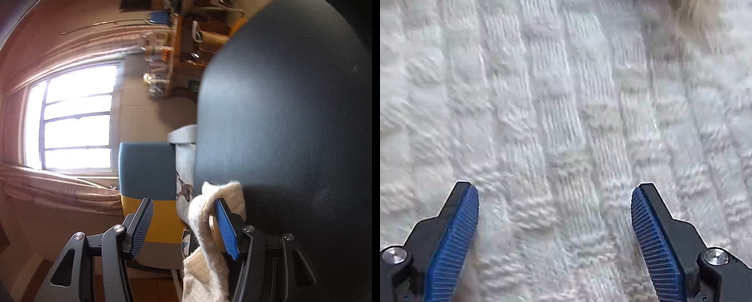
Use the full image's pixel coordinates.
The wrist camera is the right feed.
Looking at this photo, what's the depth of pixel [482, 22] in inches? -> It's roughly 6.1 inches from the lens.
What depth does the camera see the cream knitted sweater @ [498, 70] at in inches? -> I'd say 5.9 inches.
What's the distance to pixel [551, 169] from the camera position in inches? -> 5.6 inches.
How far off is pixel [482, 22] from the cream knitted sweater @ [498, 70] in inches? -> I'd say 1.1 inches.
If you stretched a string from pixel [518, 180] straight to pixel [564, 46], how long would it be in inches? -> Around 2.6 inches.
